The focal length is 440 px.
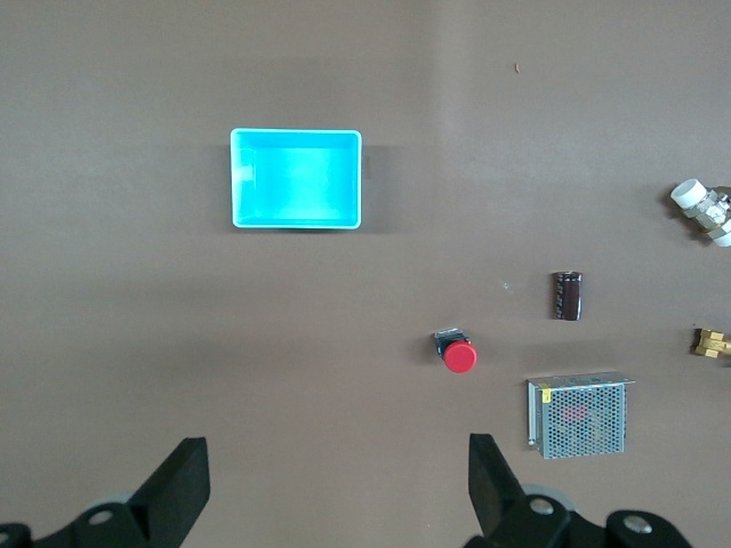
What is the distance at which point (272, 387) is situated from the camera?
597 millimetres

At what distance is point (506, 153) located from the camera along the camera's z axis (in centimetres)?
56.1

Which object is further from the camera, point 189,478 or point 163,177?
point 163,177

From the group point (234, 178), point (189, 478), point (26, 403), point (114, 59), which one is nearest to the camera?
point (189, 478)

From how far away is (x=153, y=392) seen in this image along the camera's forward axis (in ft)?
1.947

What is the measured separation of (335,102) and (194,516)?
505 mm

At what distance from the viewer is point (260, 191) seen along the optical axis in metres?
0.561

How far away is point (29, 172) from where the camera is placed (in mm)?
549

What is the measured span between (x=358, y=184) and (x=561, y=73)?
0.979 ft

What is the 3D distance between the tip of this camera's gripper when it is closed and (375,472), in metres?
0.501

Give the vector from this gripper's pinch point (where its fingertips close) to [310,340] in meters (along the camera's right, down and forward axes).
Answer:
(-0.068, 0.020, 0.425)

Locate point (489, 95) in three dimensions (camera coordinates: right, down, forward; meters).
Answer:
(0.150, -0.230, 0.550)

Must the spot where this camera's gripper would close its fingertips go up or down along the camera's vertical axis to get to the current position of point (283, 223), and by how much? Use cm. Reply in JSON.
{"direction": "up", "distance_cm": 13.1}

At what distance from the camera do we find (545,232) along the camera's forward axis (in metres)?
0.577

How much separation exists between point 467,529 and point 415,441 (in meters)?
0.159

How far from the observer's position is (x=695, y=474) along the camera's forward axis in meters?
0.632

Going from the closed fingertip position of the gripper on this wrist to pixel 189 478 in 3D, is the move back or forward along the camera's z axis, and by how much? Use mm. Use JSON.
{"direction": "back", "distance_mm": 30}

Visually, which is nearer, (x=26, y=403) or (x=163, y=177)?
(x=163, y=177)

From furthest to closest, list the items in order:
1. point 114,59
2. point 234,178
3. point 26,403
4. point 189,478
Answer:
1. point 26,403
2. point 114,59
3. point 234,178
4. point 189,478

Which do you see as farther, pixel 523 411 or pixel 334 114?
pixel 523 411

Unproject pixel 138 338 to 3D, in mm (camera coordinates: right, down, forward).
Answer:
(-305, 79, 583)

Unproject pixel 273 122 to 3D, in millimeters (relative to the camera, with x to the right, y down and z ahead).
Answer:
(-119, -194, 549)

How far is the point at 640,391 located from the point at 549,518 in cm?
62.2

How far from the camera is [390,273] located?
1.902 feet

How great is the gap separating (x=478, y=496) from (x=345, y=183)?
0.470 m

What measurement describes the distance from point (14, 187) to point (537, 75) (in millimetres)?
670

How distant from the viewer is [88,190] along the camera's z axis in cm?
55.4
